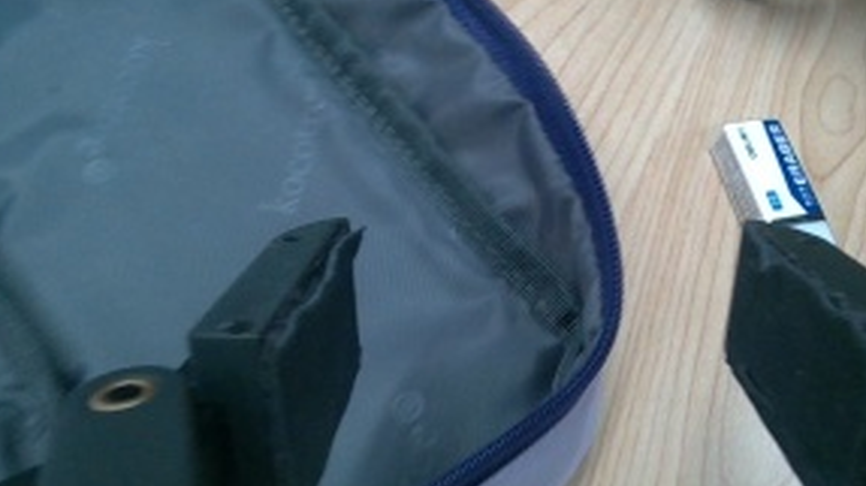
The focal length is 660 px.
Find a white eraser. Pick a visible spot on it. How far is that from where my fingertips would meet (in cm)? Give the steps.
Where the fingertips would meet: at (562, 289), depth ≈ 11.2 cm
White eraser: at (770, 179), depth ≈ 17.3 cm
Ahead = object depth − fingertip depth = 17.3 − 11.2 = 6.1 cm
Right of the fingertips ≈ 6.1 cm
Down from the fingertips ≈ -2.8 cm
Distance = √(ahead² + right² + down²) = √(6.1² + 6.1² + (-2.8)²) = 9.1 cm
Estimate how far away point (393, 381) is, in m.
0.139
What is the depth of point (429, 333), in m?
0.145
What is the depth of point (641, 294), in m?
0.166
